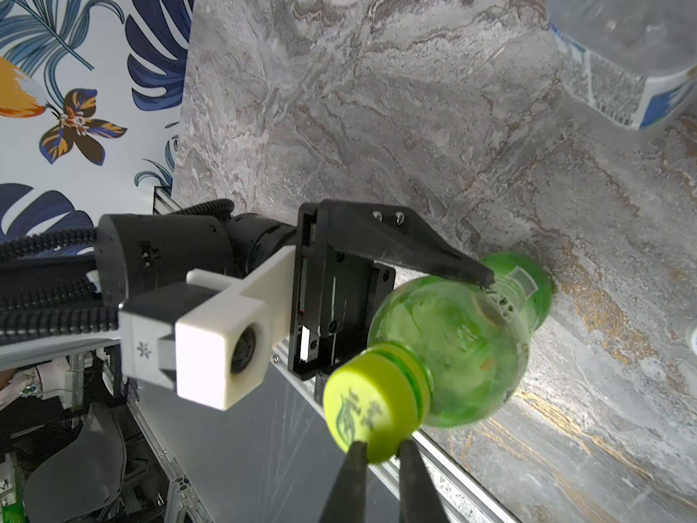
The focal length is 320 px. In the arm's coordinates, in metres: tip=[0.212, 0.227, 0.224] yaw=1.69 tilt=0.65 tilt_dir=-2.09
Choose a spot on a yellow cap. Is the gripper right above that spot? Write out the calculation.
Yellow cap: at (378, 389)
Spot straight below the gripper: (387, 460)
Offset right in the image ~ -0.004 m
Offset up in the image ~ 0.019 m
Image right, in the arm's axes = (cos(yaw), sin(yaw)) = (cos(1.69), sin(1.69)) = (-0.119, 0.993)
Image up, in the arm's axes = (-sin(yaw), cos(yaw)) = (-0.993, -0.119)
Move = offset right * image right + offset up * image up = -0.004 * (-0.119, 0.993) + 0.019 * (-0.993, -0.119) = (-0.018, -0.006) m
New position = tip + move = (0.212, 0.227) + (-0.018, -0.006) = (0.194, 0.221) m
Distance to move = sqrt((-0.018)**2 + (-0.006)**2) = 0.019 m
Lined up (within 0.02 m)? 0.019 < 0.02, so yes
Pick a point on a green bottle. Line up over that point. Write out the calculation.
Green bottle: at (438, 372)
Spot straight below the gripper: (387, 460)
Offset right in the image ~ 0.003 m
Offset up in the image ~ 0.016 m
Image right, in the arm's axes = (cos(yaw), sin(yaw)) = (cos(1.69), sin(1.69)) = (-0.119, 0.993)
Image up, in the arm's axes = (-sin(yaw), cos(yaw)) = (-0.993, -0.119)
Move = offset right * image right + offset up * image up = 0.003 * (-0.119, 0.993) + 0.016 * (-0.993, -0.119) = (-0.016, 0.001) m
New position = tip + move = (0.212, 0.227) + (-0.016, 0.001) = (0.196, 0.228) m
Distance to move = sqrt((-0.016)**2 + 0.001**2) = 0.016 m
Lined up to begin with (within 0.02 m)? 0.016 < 0.02, so yes
